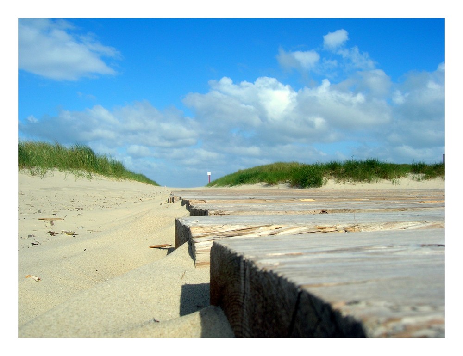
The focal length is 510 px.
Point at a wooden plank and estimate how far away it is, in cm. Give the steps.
Location: (291, 226)
Edge pixels: (175, 234), (443, 217)
Size in pixels = √((443 − 175)² + (234 − 217)²) = 269 px
Physical size ≈ 55.0 cm
Depth = focal length × physical size / size in pixels = 510 × 55.0 / 269 = 104.3 cm
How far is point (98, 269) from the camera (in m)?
1.296
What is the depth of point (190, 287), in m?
0.957
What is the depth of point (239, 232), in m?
1.021
